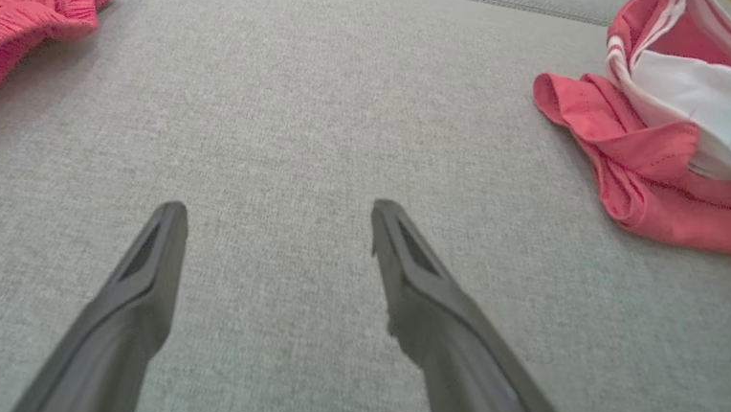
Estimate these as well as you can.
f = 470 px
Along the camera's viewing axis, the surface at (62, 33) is 19.6 cm out.
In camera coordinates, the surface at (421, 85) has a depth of 26.4 cm.
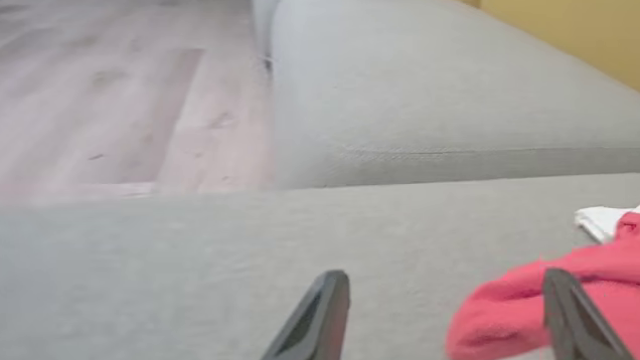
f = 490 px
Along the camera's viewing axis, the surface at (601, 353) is 7.1 cm out.
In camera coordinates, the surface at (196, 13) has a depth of 289.8 cm.
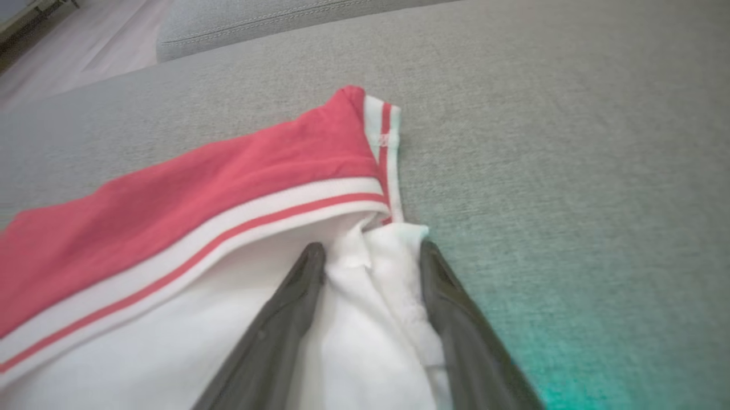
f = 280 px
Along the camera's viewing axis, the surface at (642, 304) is 8.0 cm out.
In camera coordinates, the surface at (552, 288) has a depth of 8.6 cm.
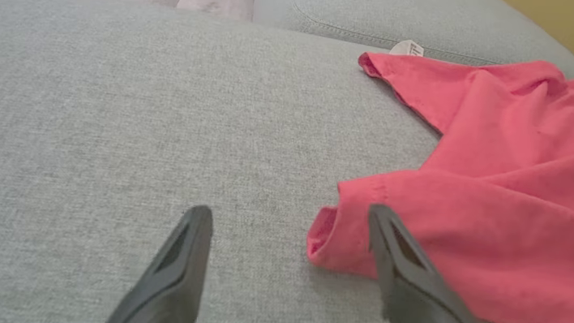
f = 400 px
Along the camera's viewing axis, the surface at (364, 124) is 23.9 cm out.
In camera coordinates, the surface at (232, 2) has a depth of 156.6 cm.
